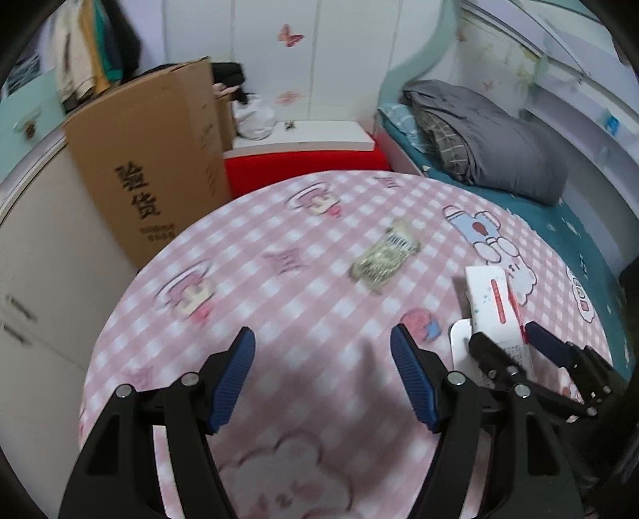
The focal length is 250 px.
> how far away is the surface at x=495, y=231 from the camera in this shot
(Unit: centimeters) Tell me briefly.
The surface at x=495, y=231 appears at a camera distance of 22.7 centimeters.
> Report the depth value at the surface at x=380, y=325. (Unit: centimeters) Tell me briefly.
Along the camera's viewing axis, the surface at x=380, y=325 is 15.8 centimeters out.
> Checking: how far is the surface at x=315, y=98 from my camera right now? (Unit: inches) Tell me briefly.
The surface at x=315, y=98 has a depth from the camera of 41.6 inches.
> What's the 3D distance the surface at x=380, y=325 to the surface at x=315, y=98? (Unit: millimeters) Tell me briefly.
The surface at x=380, y=325 and the surface at x=315, y=98 sit about 1278 millimeters from each other.
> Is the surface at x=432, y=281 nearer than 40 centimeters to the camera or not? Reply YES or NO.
YES
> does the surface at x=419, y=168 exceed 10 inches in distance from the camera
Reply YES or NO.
YES
